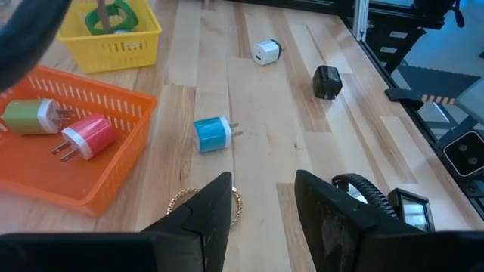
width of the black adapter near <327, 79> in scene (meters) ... 0.04
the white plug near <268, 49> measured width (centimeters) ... 3
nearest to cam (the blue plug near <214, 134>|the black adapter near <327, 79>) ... blue plug
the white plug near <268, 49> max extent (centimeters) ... 5
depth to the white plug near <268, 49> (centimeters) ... 37
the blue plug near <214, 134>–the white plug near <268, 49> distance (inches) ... 7
